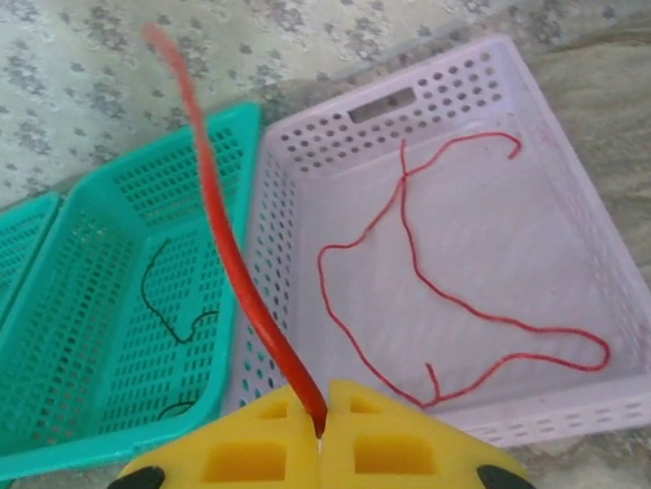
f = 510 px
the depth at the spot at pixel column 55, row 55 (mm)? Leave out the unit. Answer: 517
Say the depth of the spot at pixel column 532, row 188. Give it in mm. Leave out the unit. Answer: 425
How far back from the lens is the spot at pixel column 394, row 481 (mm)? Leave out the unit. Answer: 62
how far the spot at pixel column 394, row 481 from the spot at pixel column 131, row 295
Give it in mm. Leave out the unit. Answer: 568
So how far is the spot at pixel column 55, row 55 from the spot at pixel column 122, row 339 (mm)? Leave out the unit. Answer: 310
